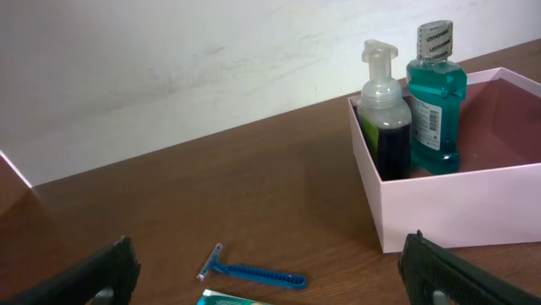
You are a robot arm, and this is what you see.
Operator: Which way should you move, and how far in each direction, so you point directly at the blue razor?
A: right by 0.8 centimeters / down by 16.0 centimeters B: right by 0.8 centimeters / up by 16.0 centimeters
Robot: A
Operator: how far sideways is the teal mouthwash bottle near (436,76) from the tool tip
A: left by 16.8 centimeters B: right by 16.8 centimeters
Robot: B
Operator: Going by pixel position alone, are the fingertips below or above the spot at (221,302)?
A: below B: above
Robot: B
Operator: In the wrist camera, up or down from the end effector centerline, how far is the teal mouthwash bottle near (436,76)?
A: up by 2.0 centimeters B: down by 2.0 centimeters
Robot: A
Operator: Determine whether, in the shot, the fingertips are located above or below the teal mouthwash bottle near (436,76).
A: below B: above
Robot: A
